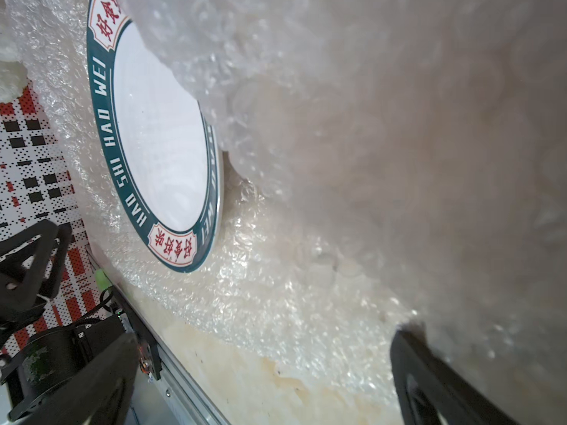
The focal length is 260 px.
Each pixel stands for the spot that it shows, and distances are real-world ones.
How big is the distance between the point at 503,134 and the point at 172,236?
0.643ft

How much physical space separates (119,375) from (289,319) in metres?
0.079

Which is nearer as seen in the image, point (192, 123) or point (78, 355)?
point (192, 123)

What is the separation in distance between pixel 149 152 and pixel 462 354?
0.209m

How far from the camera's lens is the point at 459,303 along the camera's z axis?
0.084 meters

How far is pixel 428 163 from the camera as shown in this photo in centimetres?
7.7

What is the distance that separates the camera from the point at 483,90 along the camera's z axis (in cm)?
6.6

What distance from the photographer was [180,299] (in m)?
0.222

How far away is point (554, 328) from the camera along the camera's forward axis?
7.2 cm

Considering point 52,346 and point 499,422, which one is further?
point 52,346

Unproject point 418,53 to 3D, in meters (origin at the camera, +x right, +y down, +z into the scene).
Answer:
(0.034, -0.039, 0.070)

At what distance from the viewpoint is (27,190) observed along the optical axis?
20.33 inches

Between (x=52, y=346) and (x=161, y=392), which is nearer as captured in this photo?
(x=52, y=346)

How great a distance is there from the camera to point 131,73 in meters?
0.172

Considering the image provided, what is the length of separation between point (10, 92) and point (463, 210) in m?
0.559

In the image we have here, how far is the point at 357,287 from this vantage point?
0.105m

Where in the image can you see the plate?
(159, 136)

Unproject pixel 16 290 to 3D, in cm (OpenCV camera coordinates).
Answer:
(-25.6, 7.0, 22.3)
